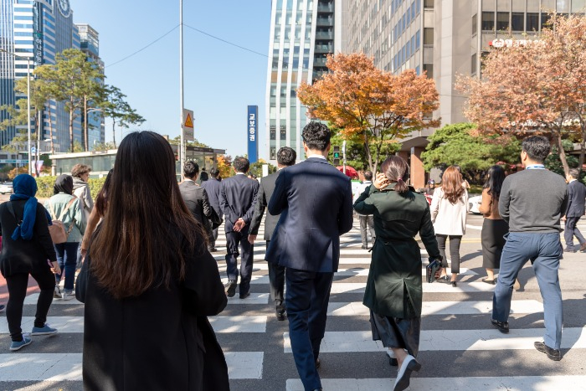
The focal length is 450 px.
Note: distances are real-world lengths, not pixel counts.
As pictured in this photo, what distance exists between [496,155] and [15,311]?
1098 inches

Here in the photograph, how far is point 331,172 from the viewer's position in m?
3.42

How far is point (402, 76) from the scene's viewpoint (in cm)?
2550

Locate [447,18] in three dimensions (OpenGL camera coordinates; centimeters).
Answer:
(1156, 1322, -3338)

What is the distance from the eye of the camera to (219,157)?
5462cm

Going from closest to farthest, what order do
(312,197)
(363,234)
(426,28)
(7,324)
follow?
(312,197), (7,324), (363,234), (426,28)

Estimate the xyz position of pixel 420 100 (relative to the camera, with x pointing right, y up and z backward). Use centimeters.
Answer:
(731, 546, -2553)

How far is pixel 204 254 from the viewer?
174 cm

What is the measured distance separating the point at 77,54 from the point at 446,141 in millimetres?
29061

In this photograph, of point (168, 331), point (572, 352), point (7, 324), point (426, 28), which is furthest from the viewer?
point (426, 28)

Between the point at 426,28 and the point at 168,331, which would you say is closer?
the point at 168,331

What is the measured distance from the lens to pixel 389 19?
43.9 meters

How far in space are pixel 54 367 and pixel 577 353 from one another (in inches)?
184

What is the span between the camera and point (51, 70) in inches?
1384

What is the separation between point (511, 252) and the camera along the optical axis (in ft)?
14.1

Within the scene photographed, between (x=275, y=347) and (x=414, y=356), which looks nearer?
(x=414, y=356)

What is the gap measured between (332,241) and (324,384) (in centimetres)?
114

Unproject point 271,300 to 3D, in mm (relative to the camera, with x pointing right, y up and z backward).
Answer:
(-288, -1424, -6023)

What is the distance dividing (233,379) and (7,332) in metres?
2.86

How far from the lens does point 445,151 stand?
28234 millimetres

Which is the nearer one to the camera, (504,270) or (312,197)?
(312,197)

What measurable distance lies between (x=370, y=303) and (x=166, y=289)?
7.78 feet

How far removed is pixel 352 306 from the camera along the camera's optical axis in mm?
5742
